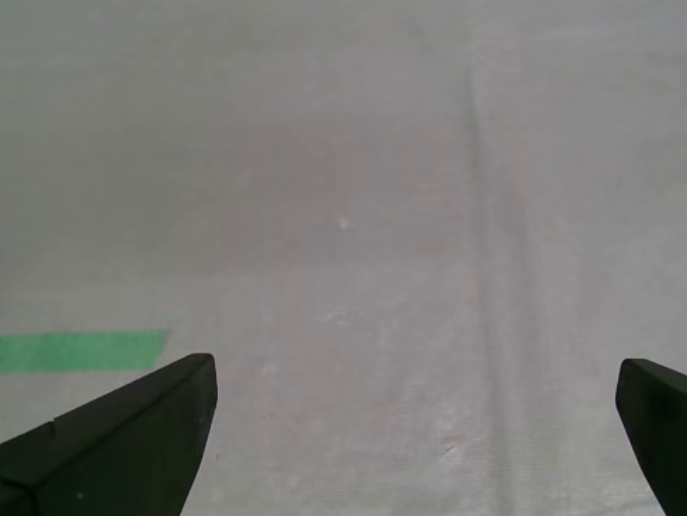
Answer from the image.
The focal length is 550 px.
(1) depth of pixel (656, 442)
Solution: That's 0.090 m.
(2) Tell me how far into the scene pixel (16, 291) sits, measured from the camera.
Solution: Approximately 0.280 m.
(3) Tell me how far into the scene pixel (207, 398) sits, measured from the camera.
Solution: Somewhere near 0.101 m.
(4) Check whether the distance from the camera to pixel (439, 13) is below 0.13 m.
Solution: No.
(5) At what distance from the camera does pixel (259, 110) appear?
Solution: It's roughly 0.302 m from the lens.
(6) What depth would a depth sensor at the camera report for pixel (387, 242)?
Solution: That's 0.284 m.
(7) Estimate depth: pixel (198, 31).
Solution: About 0.315 m.
